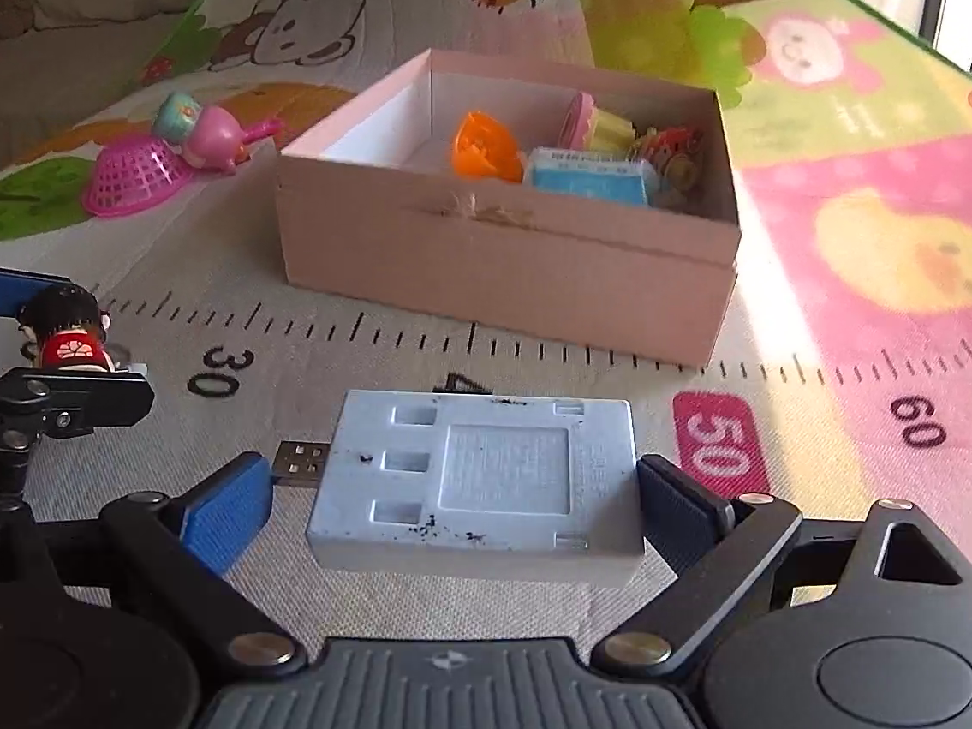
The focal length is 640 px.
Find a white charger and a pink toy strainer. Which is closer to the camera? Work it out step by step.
White charger: pixel (432, 482), depth ≈ 12.5 cm
Pink toy strainer: pixel (138, 170), depth ≈ 36.6 cm
Compare the depths: 12.5 < 36.6
Closer to the camera: white charger
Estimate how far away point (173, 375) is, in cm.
25.3
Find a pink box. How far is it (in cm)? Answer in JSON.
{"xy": [376, 216], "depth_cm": 26.4}
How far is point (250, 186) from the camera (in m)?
0.391
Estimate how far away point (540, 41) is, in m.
0.550
